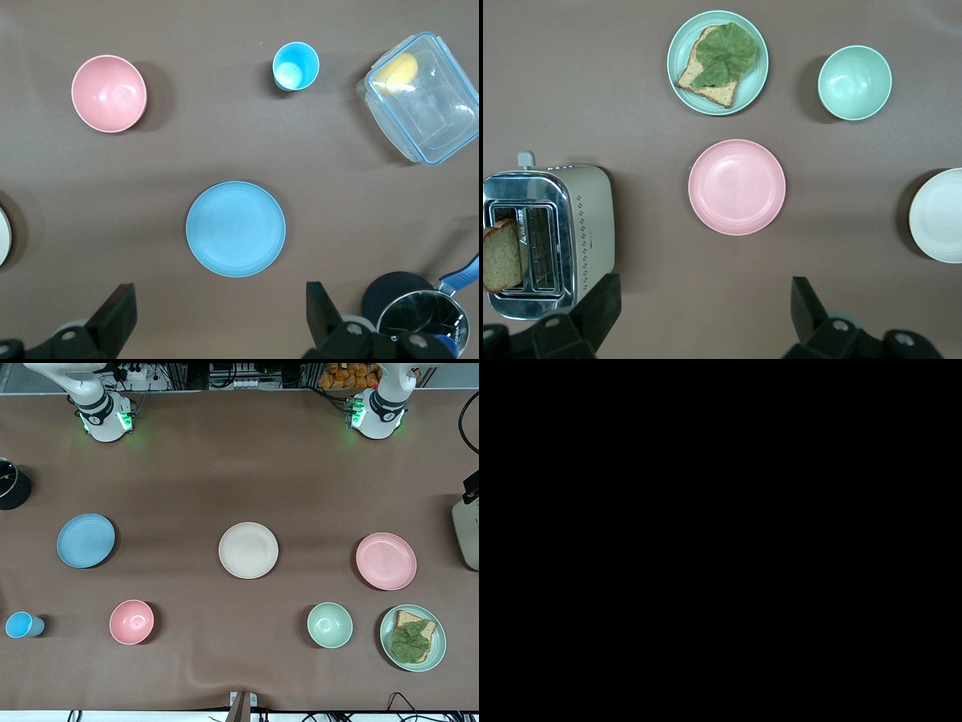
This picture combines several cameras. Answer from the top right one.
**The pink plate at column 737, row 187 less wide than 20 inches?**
Yes.

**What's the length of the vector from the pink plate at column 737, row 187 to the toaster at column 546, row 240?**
14.3 inches.

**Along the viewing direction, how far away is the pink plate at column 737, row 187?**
24.2 inches.

